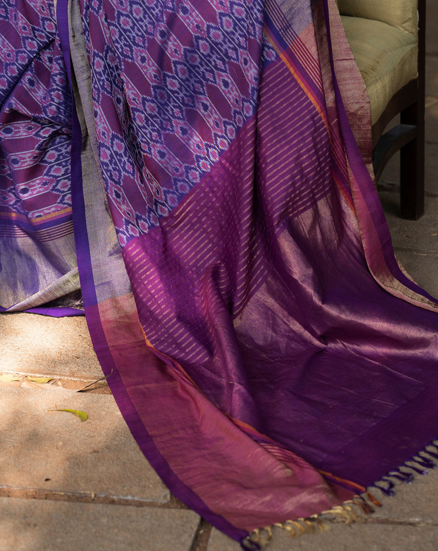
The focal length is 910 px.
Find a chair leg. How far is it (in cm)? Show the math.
Position in the image: (412, 168)
Opposite edges: (411, 218), (413, 104)
Apparent size = √((413 - 411)² + (218 - 104)²) = 114 px
Physical size ≈ 30.7 cm
Distance = focal length · physical size / apparent size = 910 · 30.7 / 114 = 245.1 cm
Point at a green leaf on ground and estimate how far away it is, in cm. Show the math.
Position in the image: (74, 412)
Opposite edges: (49, 409), (87, 416)
Apparent size = √((87 - 49)² + (416 - 409)²) = 39 px
Physical size ≈ 7.3 cm
Distance = focal length · physical size / apparent size = 910 · 7.3 / 39 = 170.3 cm
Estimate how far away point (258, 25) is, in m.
1.819
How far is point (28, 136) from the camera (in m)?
1.942
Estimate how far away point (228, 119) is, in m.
1.832
